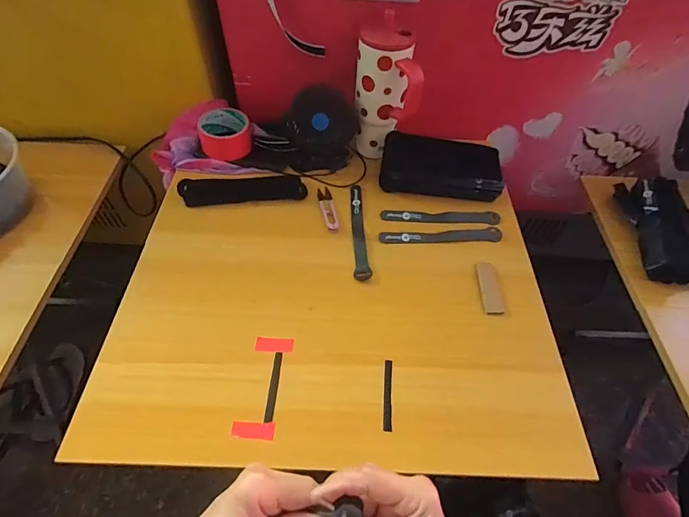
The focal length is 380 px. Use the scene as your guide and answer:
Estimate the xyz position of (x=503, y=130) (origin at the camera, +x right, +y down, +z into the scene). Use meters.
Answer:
(0.315, -0.255, 0.759)

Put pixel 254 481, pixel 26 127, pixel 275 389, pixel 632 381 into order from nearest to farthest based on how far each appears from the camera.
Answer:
1. pixel 254 481
2. pixel 275 389
3. pixel 26 127
4. pixel 632 381

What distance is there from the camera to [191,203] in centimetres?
64.3

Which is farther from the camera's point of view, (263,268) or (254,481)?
(263,268)

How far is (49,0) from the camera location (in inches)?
25.03

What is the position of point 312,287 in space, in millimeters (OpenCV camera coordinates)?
(-45, 41, 551)

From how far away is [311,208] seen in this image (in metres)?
0.649

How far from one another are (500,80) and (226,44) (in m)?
0.488

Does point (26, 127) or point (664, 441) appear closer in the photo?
point (26, 127)

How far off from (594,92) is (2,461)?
1.511 meters

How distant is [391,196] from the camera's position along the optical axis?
673 mm

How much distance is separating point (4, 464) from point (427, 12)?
1334mm

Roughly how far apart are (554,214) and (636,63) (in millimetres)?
597

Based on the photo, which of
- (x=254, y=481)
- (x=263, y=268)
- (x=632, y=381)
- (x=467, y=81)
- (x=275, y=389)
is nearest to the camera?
(x=254, y=481)

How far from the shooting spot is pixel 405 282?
1.838 feet

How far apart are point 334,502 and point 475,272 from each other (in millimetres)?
397

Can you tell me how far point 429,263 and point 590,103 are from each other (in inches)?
17.74

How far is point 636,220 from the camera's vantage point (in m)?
0.681

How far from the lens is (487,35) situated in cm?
61.3

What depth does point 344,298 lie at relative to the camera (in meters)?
0.545

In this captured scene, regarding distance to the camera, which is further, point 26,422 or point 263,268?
point 26,422

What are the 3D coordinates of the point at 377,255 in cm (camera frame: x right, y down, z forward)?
(5.1, -0.4, 58.9)

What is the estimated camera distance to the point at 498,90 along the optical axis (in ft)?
2.261
